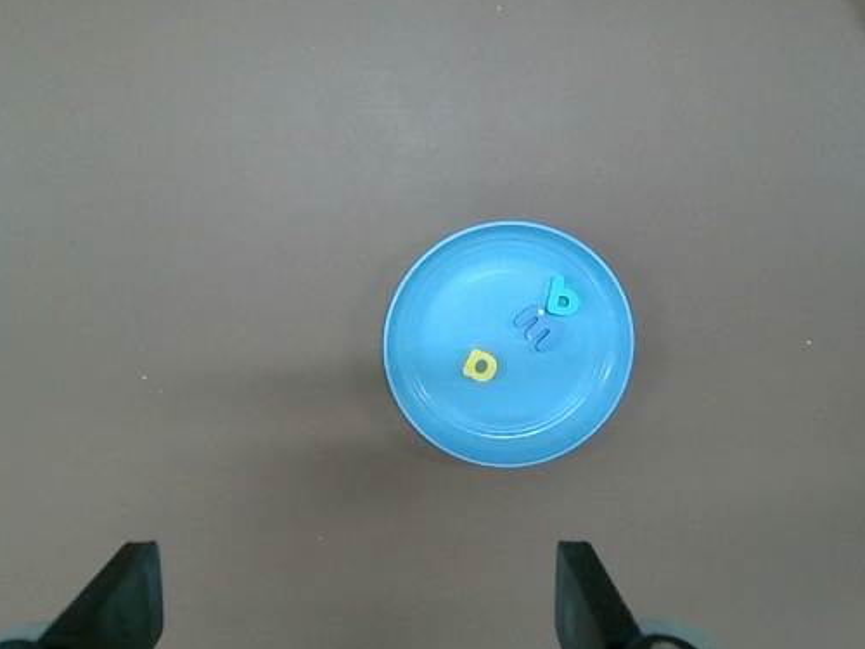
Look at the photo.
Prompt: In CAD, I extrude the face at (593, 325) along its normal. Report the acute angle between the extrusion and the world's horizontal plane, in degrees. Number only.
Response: 77

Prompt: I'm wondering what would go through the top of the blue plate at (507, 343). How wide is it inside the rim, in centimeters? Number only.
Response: 18.4

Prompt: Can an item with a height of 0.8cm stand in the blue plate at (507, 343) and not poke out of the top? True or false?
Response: true

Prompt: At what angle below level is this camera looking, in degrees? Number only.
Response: 82

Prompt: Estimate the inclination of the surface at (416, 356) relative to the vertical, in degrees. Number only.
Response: 71

